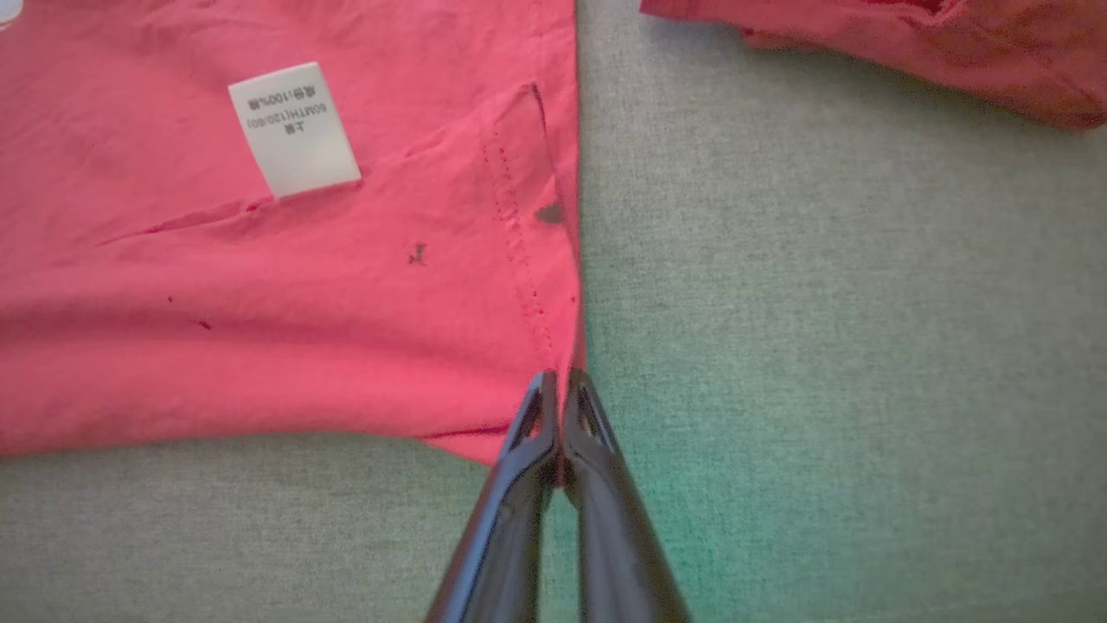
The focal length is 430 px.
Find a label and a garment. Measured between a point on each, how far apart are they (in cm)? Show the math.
Label: at (282, 100), depth ≈ 12.2 cm
Garment: at (220, 310), depth ≈ 12.8 cm
Offset in the image plane ≈ 6.5 cm
Depth offset = 12.8 − 12.2 = 0.6 cm
Straight-line distance = √(offset in the image plane² + depth offset²) = √(6.5² + 0.6²) = 6.5 cm
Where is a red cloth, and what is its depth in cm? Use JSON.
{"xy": [1016, 50], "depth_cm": 11.1}
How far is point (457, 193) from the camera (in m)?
0.129
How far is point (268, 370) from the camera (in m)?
0.130
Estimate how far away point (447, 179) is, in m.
0.130
